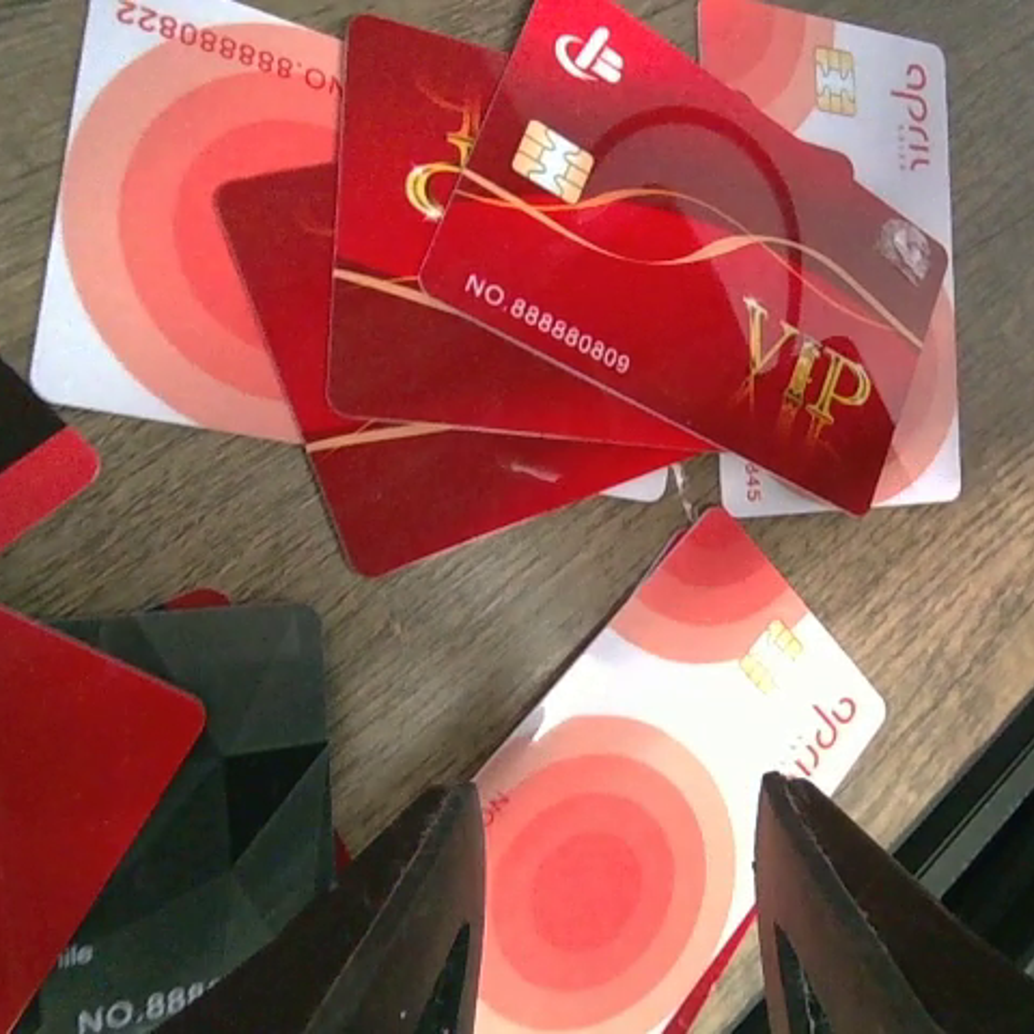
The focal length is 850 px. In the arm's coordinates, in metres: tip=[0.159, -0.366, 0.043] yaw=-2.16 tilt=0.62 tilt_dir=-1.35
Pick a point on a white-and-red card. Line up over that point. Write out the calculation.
White-and-red card: pixel (651, 862)
Spot straight below the gripper: (522, 759)
Gap right in the image ≈ 0.022 m
Gap up in the image ≈ -0.020 m
Image right, in the arm's axes = (cos(yaw), sin(yaw)) = (cos(-2.16), sin(-2.16)) = (-0.556, -0.831)
Image up, in the arm's axes = (-sin(yaw), cos(yaw)) = (0.831, -0.556)
Move = gap right × image right + gap up × image up = 0.022 × (-0.556, -0.831) + (-0.020) × (0.831, -0.556) = (-0.029, -0.007) m
New position = tip + move = (0.159, -0.366) + (-0.029, -0.007) = (0.130, -0.373) m
Distance to move = √((-0.029)² + (-0.007)²) = 0.030 m
Lined up before the move (within 0.02 m)? 0.030 ≥ 0.02, so no
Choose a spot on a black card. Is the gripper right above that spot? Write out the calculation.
Black card: pixel (199, 862)
Spot straight below the gripper: (522, 759)
Gap right in the image ≈ -0.043 m
Gap up in the image ≈ -0.007 m
Image right, in the arm's axes = (cos(yaw), sin(yaw)) = (cos(-2.16), sin(-2.16)) = (-0.556, -0.831)
Image up, in the arm's axes = (-sin(yaw), cos(yaw)) = (0.831, -0.556)
Move = gap right × image right + gap up × image up = -0.043 × (-0.556, -0.831) + (-0.007) × (0.831, -0.556) = (0.018, 0.040) m
New position = tip + move = (0.159, -0.366) + (0.018, 0.040) = (0.177, -0.326) m
Distance to move = √(0.018² + 0.040²) = 0.044 m
Lined up (within 0.02 m)? 0.044 ≥ 0.02, so no
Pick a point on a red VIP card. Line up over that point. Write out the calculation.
Red VIP card: pixel (694, 281)
Spot straight below the gripper: (522, 759)
Gap right in the image ≈ 0.028 m
Gap up in the image ≈ 0.073 m
Image right, in the arm's axes = (cos(yaw), sin(yaw)) = (cos(-2.16), sin(-2.16)) = (-0.556, -0.831)
Image up, in the arm's axes = (-sin(yaw), cos(yaw)) = (0.831, -0.556)
Move = gap right × image right + gap up × image up = 0.028 × (-0.556, -0.831) + 0.073 × (0.831, -0.556) = (0.045, -0.064) m
New position = tip + move = (0.159, -0.366) + (0.045, -0.064) = (0.204, -0.430) m
Distance to move = √(0.045² + (-0.064)²) = 0.078 m
Lined up before the move (within 0.02 m)? 0.078 ≥ 0.02, so no
